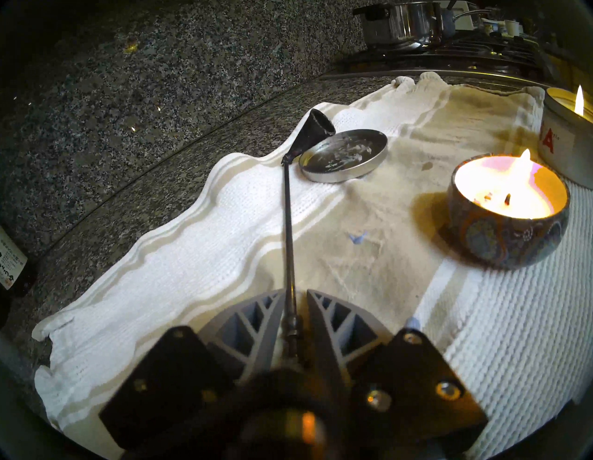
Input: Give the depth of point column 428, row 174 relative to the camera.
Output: 16.0 cm
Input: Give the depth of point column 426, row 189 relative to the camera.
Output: 14.9 cm
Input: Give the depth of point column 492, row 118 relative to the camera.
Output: 19.9 cm
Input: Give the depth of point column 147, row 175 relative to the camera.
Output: 38.7 cm
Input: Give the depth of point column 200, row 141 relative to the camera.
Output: 43.5 cm
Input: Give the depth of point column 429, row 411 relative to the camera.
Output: 4.6 cm
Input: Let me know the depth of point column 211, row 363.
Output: 6.5 cm
